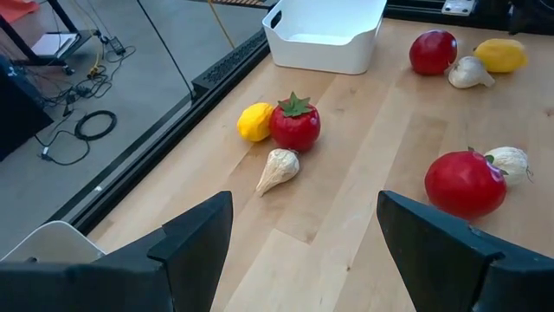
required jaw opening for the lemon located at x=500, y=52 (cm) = 4.9
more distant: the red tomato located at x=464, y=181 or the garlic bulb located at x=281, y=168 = garlic bulb
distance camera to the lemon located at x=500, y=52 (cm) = 42.0
